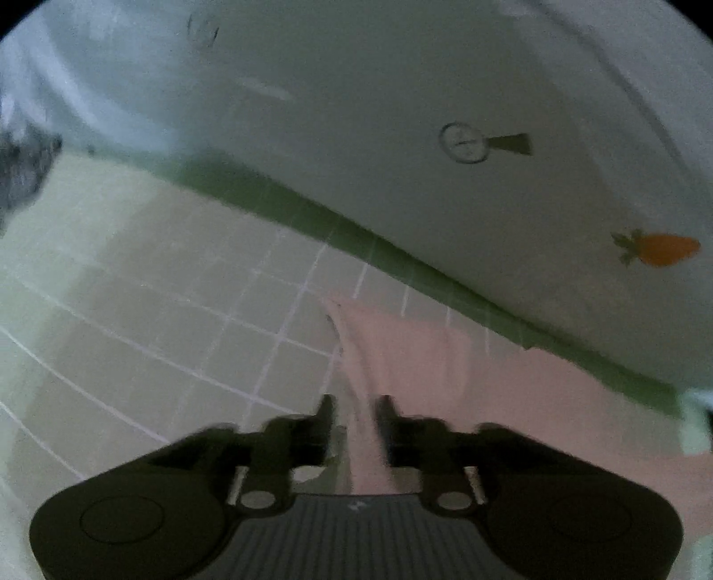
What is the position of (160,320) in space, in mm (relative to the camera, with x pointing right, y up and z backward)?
(-137, -1, -200)

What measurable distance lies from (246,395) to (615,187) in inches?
9.79

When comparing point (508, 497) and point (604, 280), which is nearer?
point (508, 497)

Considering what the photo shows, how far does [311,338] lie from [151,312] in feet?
0.384

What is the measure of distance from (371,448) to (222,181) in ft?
0.870

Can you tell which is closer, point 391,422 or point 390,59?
point 391,422

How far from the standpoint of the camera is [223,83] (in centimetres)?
17.3

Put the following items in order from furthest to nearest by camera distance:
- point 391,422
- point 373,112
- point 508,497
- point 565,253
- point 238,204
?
point 238,204
point 565,253
point 373,112
point 391,422
point 508,497

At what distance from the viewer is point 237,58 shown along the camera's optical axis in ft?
0.505

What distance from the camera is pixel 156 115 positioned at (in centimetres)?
21.3

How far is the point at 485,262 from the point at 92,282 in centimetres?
30.7

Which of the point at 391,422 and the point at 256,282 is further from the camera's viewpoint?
the point at 256,282

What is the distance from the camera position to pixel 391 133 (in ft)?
0.565

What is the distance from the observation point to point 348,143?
0.191m

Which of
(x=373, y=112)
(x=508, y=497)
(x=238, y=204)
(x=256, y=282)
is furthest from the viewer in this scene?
(x=238, y=204)

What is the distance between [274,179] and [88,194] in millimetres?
227

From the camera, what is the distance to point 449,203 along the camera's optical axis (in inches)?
7.87

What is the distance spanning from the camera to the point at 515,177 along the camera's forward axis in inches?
6.36

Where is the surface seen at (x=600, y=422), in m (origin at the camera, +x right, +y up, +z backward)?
(0.230, -0.099, -0.244)

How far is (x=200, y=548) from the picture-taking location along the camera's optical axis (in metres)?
0.042

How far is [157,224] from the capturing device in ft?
0.818

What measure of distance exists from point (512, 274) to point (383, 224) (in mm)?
105

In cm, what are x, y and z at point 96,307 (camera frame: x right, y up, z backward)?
(-19.4, 0.8, -18.9)
